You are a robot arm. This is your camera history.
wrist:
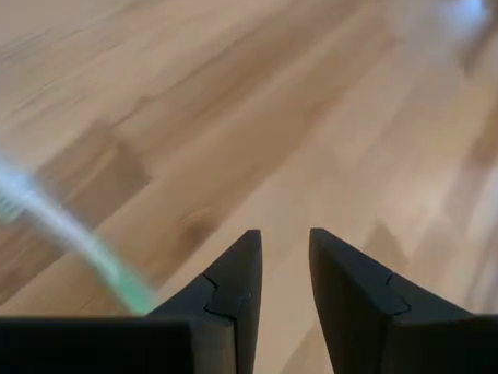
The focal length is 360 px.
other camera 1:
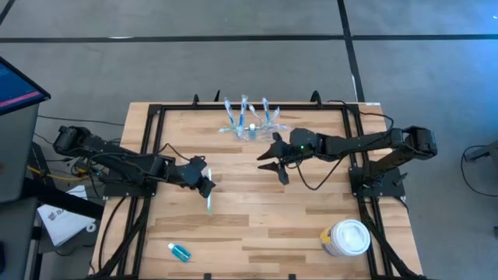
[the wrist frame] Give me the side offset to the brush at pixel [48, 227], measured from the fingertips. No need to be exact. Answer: 10 cm left.
